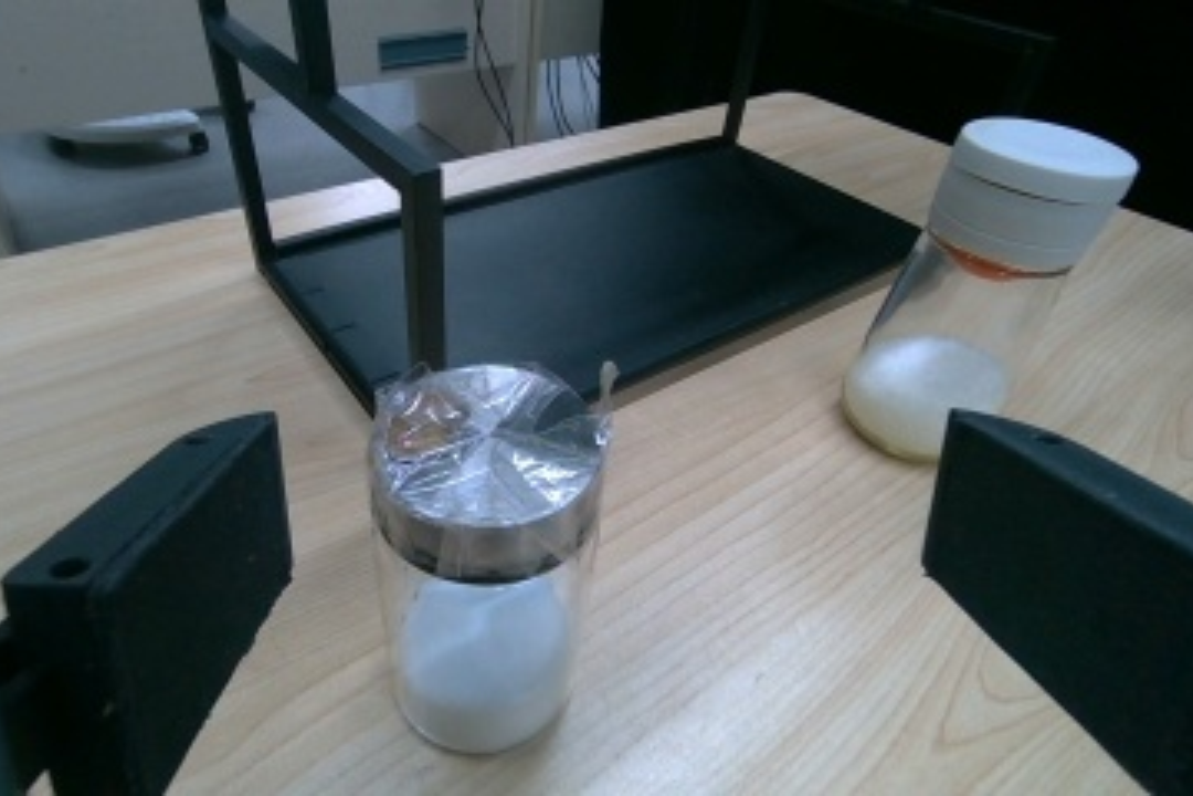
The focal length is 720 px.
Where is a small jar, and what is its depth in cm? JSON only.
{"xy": [1035, 177], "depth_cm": 24.4}
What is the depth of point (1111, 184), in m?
0.241
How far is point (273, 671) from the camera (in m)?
0.232
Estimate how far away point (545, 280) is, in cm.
41.3
